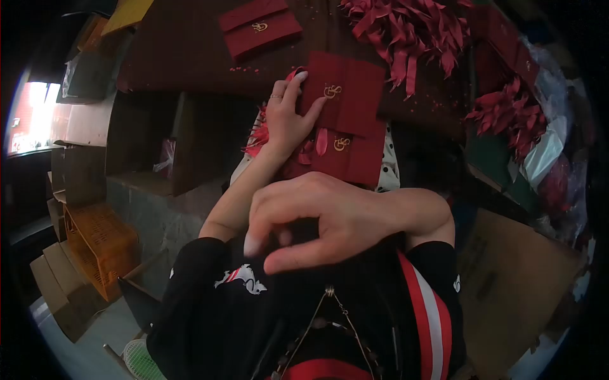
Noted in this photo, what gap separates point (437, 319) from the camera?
138mm

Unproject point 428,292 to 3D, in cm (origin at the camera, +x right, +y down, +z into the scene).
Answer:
(14.3, 11.7, 16.8)

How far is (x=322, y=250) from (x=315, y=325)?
83mm

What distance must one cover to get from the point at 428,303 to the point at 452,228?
167 millimetres

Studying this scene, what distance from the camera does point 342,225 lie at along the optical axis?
143 mm

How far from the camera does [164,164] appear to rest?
53.8 centimetres

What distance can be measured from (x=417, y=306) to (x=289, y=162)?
0.317m

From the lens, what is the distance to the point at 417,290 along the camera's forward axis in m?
0.176

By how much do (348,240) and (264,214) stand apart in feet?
0.222

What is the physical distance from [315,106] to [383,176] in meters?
0.207

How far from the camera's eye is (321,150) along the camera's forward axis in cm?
35.7

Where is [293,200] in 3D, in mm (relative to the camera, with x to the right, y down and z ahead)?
(-8, 7, 142)

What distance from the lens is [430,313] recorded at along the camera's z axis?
0.147 m

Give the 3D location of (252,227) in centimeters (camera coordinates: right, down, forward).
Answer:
(-4.1, 2.9, 15.1)

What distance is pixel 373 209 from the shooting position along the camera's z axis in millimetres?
153

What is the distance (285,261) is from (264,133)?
32.0 centimetres

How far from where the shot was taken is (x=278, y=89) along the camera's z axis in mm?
294

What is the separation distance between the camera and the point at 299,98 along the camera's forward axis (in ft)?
1.063
